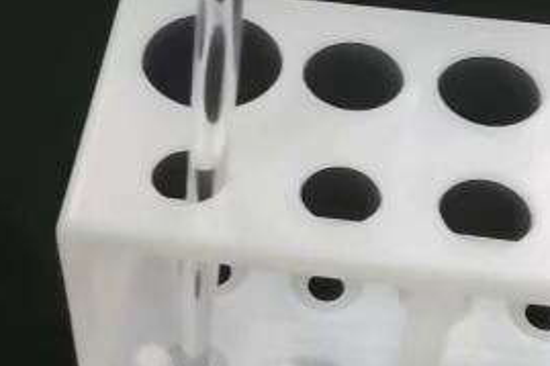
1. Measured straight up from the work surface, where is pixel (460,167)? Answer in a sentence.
It's 8.8 centimetres up.
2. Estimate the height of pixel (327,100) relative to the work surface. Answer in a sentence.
It's 7.9 centimetres up.
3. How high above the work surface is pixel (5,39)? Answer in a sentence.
Its height is 0.0 centimetres.
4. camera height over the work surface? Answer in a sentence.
It's 28.3 centimetres up.
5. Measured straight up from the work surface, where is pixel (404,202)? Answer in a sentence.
Its height is 8.8 centimetres.
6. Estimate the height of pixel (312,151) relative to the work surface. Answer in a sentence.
It's 8.8 centimetres up.
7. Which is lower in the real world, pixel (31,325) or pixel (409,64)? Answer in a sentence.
It's pixel (31,325).
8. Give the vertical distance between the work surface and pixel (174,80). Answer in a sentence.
Its height is 8.0 centimetres.
